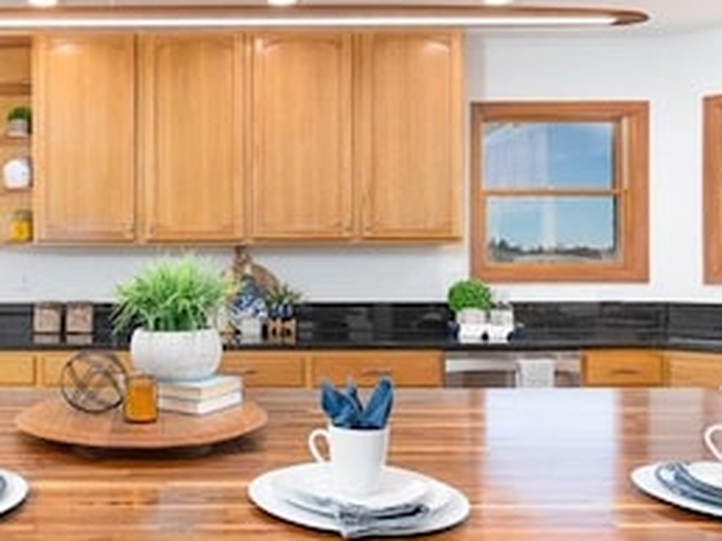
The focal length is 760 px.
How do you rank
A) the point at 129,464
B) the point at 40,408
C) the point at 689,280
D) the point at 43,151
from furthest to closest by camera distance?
the point at 689,280, the point at 43,151, the point at 40,408, the point at 129,464

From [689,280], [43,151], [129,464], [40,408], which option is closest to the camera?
[129,464]

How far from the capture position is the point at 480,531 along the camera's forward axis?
1232mm

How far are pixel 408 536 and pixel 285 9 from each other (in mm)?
1186

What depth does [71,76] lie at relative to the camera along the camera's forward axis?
367 centimetres

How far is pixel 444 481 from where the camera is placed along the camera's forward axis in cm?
146

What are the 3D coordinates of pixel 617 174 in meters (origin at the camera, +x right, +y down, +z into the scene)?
(1.43, -0.57, 4.62)

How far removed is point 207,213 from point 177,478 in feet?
8.43

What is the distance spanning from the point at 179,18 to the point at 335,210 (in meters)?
2.21

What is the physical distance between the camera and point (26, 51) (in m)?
3.88

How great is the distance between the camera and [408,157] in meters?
3.98

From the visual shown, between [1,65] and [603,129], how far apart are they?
345 centimetres

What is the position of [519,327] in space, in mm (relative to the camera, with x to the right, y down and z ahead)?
(832, 300, 4395)

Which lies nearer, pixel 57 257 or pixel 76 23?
pixel 76 23

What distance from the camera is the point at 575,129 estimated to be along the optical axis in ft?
15.1

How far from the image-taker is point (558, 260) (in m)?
4.57

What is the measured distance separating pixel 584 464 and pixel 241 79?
9.14 ft

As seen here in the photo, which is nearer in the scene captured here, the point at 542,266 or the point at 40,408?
the point at 40,408

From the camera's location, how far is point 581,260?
15.1 feet

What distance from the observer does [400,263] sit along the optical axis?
436cm

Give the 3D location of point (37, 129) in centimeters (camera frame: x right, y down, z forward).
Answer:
(-169, -73, 367)

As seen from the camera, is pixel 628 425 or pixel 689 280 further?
pixel 689 280

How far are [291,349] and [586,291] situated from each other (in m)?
1.84
